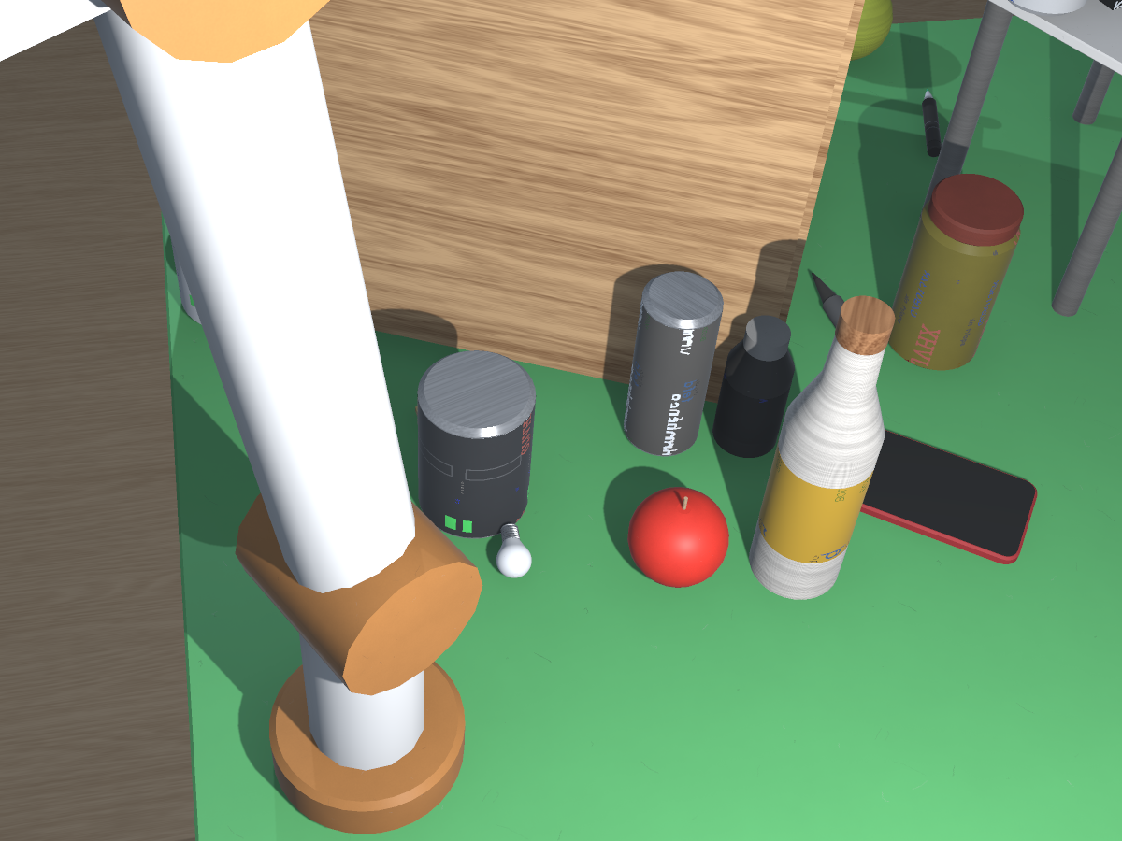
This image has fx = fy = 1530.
### Is it the point at (x=487, y=317) or the bottle at (x=825, y=460) that's farther from the camera?
point at (x=487, y=317)

### Which is more close to camera, the jar at (x=955, y=270) or the point at (x=75, y=371)?
jar at (x=955, y=270)

### I'd like the distance from the camera to the point at (x=680, y=180). Use centimeters. Just the number.
97.2

### What is the depth value of the can at (x=671, y=362)? Use centimeters. Just the number.
99.8

### Not the pixel distance, the real one: how far is the can at (x=671, y=362) from the bottle at (x=825, y=460)? Use centimeters. Just the number.
14.4

